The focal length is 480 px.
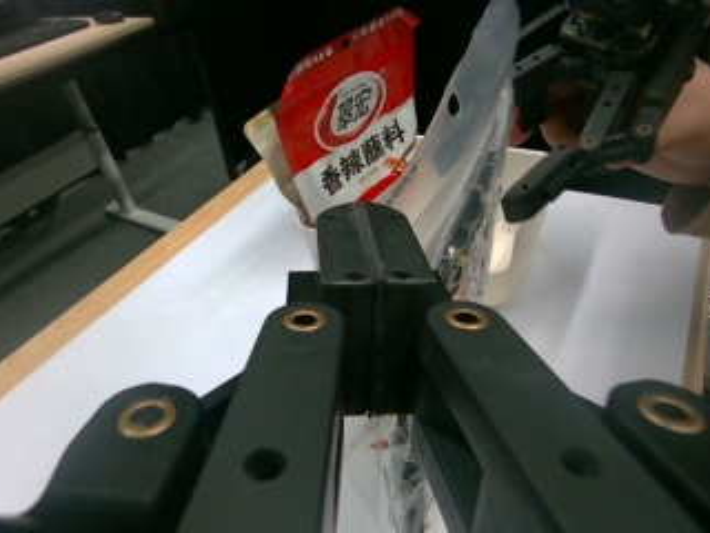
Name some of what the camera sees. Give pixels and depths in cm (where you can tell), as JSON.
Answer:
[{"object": "bag", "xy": [471, 145]}, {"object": "white tub", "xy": [522, 238], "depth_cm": 41.7}]

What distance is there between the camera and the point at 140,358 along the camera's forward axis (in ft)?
1.455

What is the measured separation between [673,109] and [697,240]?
0.888 feet

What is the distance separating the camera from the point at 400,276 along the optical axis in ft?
0.300

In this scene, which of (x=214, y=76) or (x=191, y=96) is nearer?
(x=214, y=76)

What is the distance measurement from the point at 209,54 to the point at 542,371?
1.570 m

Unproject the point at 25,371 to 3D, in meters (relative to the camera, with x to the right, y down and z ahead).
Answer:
(-0.329, 0.105, 0.458)

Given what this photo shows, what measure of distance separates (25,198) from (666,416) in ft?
6.423

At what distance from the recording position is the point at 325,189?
458 millimetres

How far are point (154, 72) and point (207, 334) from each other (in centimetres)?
233.0

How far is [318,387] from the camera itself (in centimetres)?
6.4

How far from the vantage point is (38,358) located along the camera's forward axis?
0.468 m

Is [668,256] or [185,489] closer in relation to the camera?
[185,489]

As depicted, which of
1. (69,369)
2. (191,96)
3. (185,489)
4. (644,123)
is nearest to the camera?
(185,489)

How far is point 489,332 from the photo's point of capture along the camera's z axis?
77 millimetres

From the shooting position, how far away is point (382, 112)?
18.51 inches

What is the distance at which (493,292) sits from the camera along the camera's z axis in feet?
1.383

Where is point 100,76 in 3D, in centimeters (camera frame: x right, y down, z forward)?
(-116.6, -87.1, 213.0)
